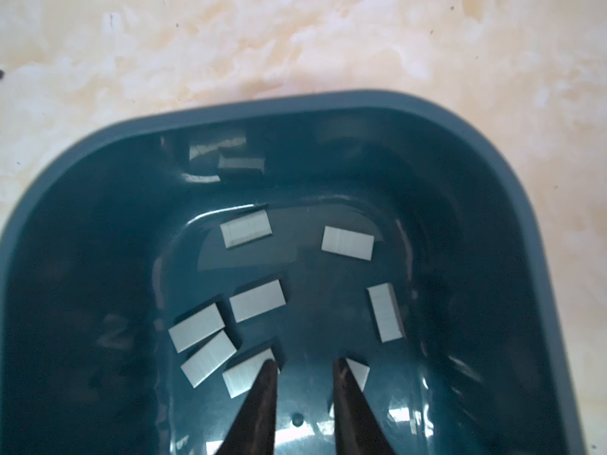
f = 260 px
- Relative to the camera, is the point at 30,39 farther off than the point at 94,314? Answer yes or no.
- yes
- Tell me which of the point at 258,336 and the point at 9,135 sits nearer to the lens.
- the point at 258,336
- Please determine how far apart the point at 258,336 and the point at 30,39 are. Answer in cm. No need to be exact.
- ~22 cm
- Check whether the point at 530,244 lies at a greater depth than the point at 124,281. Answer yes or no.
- no
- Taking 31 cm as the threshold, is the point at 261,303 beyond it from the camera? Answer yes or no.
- no
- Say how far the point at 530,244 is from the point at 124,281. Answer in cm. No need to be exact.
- ~15 cm
